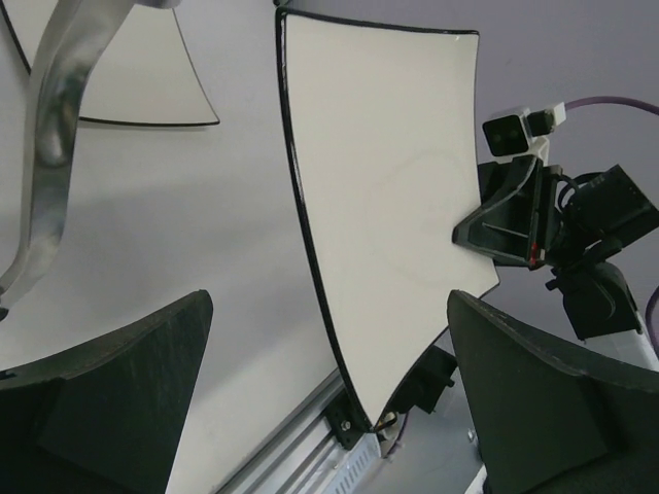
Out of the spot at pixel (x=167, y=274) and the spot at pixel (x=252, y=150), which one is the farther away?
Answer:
The spot at pixel (x=252, y=150)
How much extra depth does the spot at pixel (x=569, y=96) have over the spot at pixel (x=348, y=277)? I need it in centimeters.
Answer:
44.8 centimetres
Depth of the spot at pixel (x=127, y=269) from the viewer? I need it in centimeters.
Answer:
42.3 centimetres
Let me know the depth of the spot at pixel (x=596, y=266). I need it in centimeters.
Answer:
40.8 centimetres
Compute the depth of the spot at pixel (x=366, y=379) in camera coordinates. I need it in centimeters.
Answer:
22.8 centimetres
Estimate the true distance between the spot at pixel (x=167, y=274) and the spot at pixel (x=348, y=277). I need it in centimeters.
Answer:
30.7 centimetres
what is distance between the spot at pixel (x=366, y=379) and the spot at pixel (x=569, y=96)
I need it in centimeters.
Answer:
67.0 centimetres
